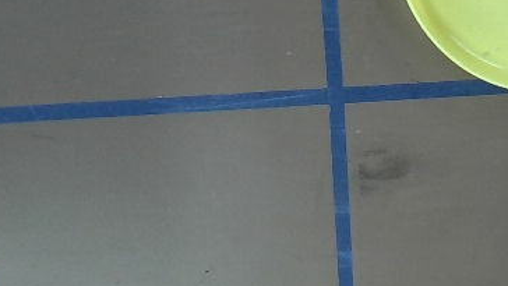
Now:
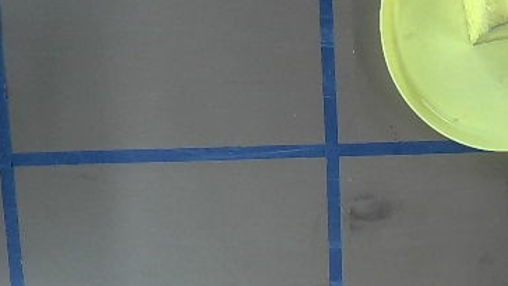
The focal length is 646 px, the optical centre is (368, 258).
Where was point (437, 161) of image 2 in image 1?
[463, 105]
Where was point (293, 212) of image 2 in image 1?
[292, 172]
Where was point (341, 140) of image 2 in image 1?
[346, 82]
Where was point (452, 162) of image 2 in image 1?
[482, 106]
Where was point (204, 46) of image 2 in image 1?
out of view
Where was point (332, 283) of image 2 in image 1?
[341, 254]
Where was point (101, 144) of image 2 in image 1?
[56, 96]
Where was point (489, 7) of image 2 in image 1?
out of view
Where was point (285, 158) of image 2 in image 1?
[279, 107]
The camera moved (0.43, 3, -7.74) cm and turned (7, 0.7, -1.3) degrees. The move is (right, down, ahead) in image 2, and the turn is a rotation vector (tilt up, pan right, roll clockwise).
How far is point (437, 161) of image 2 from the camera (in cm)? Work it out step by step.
Match in image 1: (463, 105)
Lens distortion: small
Without the rotation = (463, 105) rotated by (-7, -0.7, 1.3) degrees = (456, 189)
Shift in y = 189 - 161 = 28 px
Pixels from centre = 189 - 258 = -69 px
Depth = (focal length * move down - pixels from centre * move ahead) / shift = (646 * 3 - (-69) * (-7.74)) / 28 = (1938 - 534.06) / 28 = 1403.94 / 28 = 50.1 cm
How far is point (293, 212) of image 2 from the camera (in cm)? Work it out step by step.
Match in image 1: (292, 172)
Lens distortion: small
Without the rotation = (292, 172) rotated by (-7, -0.7, 1.3) degrees = (286, 250)
Shift in y = 250 - 212 = 38 px
Pixels from centre = 250 - 258 = -8 px
Depth = (focal length * move down - pixels from centre * move ahead) / shift = (646 * 3 - (-8) * (-7.74)) / 38 = (1938 - 61.92) / 38 = 1876.08 / 38 = 49.4 cm
